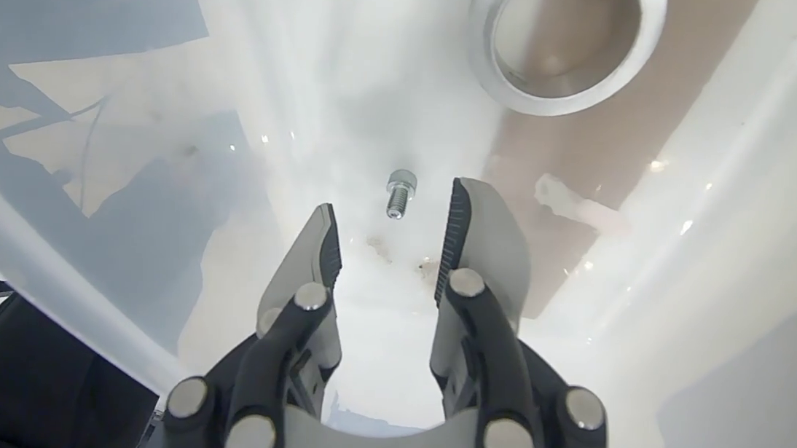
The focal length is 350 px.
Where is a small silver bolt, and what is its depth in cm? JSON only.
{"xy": [396, 192], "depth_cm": 15.5}
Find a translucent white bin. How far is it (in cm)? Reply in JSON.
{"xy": [735, 146], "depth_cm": 12.2}
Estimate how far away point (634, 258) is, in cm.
16.9
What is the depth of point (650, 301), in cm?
19.1
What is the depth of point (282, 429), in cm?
6.0
